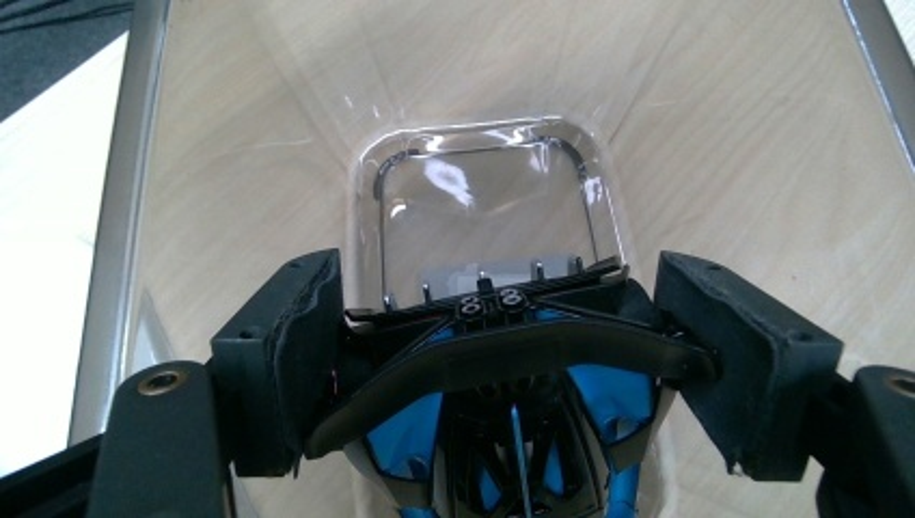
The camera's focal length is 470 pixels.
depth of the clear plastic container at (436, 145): 24.1cm
